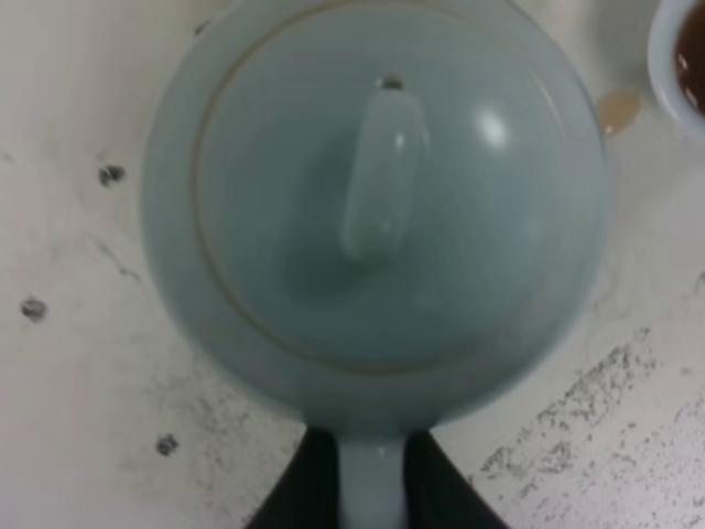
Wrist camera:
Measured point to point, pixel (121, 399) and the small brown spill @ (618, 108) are 0.213 m apart.
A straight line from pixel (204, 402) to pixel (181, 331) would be 0.030 m long.
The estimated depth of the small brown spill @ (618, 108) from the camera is 0.221 m.
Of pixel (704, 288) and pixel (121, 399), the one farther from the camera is pixel (121, 399).
